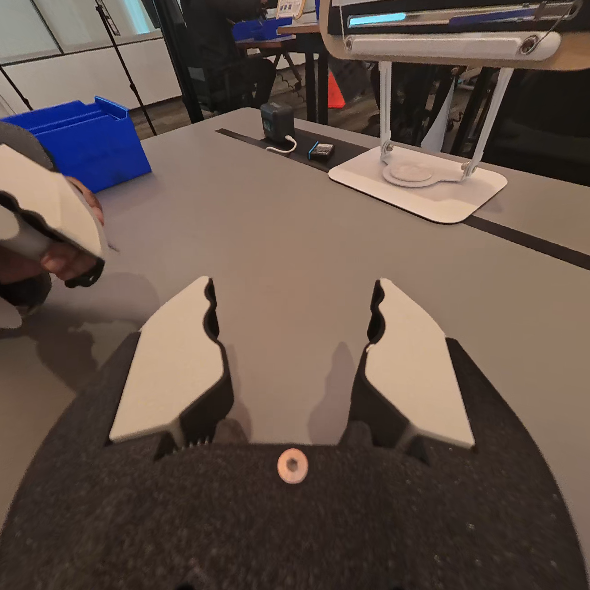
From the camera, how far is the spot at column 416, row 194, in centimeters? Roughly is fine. 35 cm
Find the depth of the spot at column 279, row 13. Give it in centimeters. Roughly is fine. 227 cm
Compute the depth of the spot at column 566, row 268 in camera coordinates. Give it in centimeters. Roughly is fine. 25 cm
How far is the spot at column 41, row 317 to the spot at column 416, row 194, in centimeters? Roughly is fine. 49 cm
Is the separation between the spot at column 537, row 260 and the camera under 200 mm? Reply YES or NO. NO
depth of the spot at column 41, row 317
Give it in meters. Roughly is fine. 0.27 m
